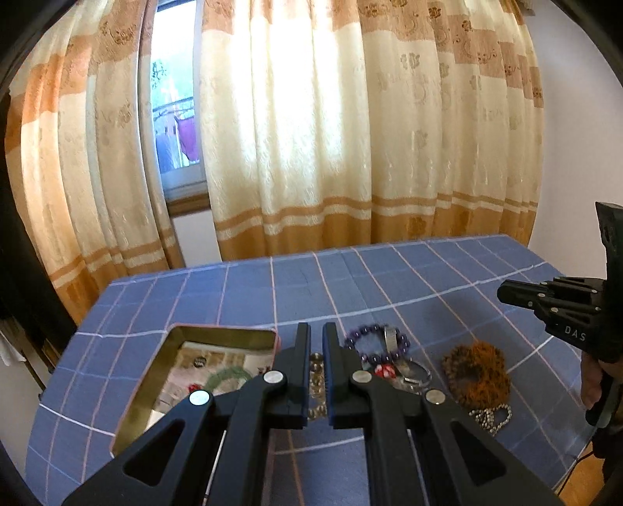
Which one is less deep in the scene, point (259, 407) or point (233, 101)? Point (259, 407).
How far away from the viewer does point (266, 130) sit? A rough figure will do. 61 cm.
Checking: how far is point (442, 123) from my camera right now? A rough figure will do. 73 cm.
